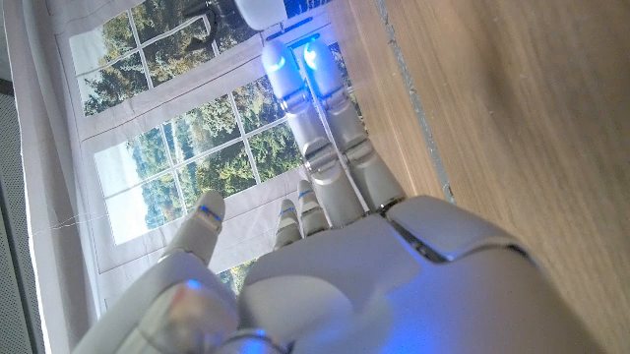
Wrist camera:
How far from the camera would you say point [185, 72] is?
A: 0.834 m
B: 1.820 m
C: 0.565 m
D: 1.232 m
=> C
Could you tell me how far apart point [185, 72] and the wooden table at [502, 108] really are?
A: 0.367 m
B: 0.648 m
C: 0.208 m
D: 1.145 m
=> B
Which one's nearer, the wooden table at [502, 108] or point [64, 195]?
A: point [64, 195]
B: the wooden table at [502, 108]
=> B
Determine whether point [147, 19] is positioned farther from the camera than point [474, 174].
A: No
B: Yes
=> B
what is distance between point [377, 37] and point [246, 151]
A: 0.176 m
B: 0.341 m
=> B
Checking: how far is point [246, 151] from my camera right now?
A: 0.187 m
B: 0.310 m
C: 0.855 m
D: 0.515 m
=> D
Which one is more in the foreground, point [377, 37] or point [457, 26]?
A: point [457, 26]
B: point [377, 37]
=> A
